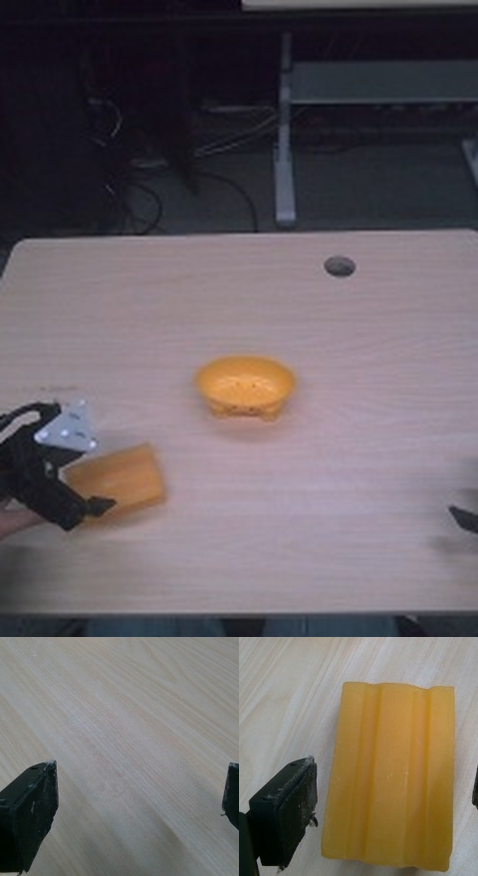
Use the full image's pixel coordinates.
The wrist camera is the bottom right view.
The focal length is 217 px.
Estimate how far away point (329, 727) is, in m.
0.17
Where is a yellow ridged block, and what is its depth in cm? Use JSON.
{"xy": [391, 773], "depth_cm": 12.2}
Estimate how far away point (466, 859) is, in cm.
13.9
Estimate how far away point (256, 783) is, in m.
0.16
